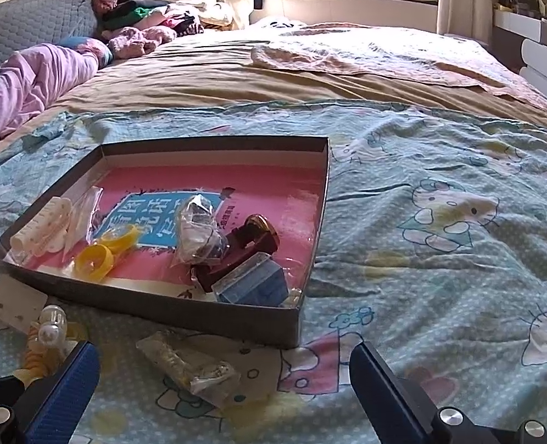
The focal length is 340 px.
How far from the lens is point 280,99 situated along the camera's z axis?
1.912 feet

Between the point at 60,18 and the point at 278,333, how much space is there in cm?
221.2

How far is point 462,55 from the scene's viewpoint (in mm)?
935

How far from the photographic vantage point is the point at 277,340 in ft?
0.667

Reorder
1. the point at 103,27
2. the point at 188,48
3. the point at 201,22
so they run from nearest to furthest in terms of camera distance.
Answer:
the point at 188,48, the point at 103,27, the point at 201,22

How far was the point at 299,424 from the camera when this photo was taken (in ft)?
0.515

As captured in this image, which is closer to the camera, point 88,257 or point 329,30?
point 88,257

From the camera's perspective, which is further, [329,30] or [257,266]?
[329,30]

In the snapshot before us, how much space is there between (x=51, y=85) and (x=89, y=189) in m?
0.861

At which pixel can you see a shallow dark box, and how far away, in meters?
(172,315), 0.208 meters

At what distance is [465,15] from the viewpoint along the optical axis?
6.314 feet

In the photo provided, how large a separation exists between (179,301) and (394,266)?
161 millimetres

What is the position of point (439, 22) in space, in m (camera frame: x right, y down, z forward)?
(1.324, -1.540, 2.031)

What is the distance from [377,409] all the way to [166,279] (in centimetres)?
20.3

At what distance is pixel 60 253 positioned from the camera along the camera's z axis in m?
0.291

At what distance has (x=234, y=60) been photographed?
3.093ft

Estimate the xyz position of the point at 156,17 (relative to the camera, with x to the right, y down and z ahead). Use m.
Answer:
(-0.659, -1.286, 1.710)

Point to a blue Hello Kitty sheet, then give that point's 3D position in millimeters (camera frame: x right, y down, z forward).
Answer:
[475, 280], at (159, 40, 226)

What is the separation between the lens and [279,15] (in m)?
2.470
